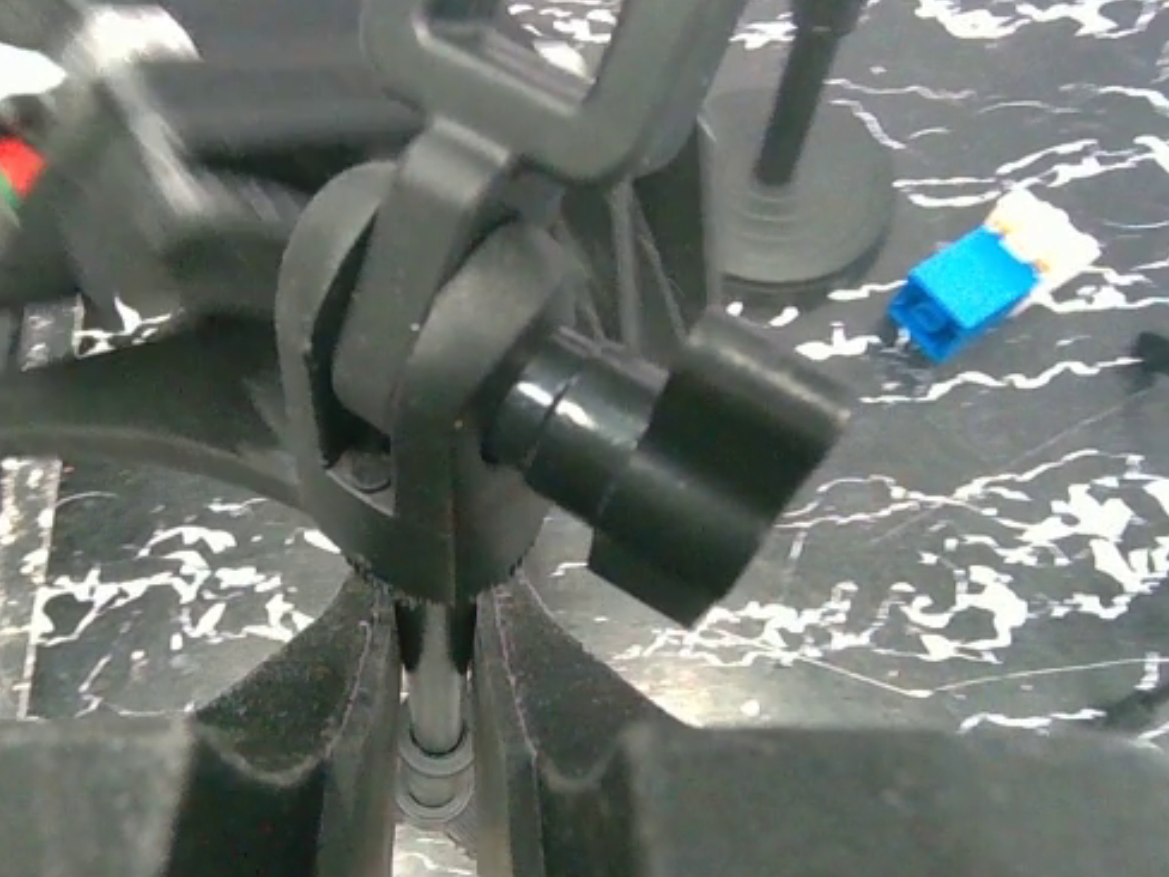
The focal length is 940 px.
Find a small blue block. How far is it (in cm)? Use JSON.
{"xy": [961, 288], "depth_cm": 36.7}
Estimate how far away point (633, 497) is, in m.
0.076
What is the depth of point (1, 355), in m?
0.442
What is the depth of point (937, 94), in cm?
43.9
